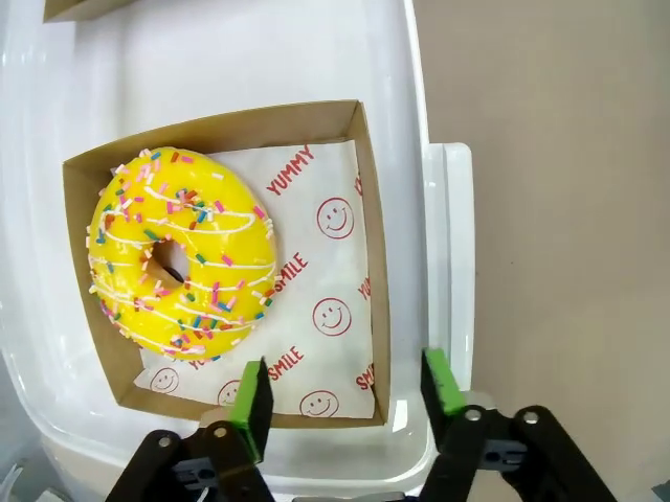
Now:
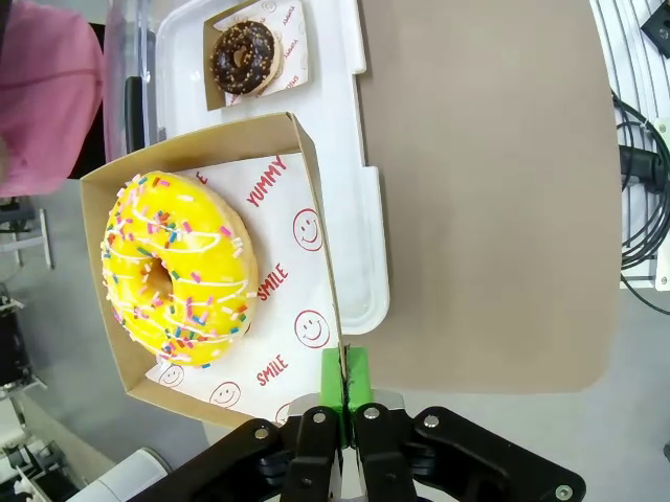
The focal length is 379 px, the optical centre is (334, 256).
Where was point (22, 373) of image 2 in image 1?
out of view
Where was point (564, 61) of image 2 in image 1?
out of view
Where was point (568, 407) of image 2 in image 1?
hidden
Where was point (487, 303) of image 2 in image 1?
[610, 406]
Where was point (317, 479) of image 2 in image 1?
on the gripper
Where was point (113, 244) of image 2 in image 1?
moved
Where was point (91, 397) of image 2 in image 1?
out of view
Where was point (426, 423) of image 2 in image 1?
on the gripper
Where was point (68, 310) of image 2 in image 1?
out of view
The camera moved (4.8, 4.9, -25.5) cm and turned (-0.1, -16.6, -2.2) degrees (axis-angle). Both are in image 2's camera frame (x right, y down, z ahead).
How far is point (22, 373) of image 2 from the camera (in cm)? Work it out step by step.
Match in image 1: out of view, so can't triangulate
Depth ≈ 340.5 cm
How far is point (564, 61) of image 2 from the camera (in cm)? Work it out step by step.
Match in image 1: out of view, so can't triangulate
Depth ≈ 29.1 cm
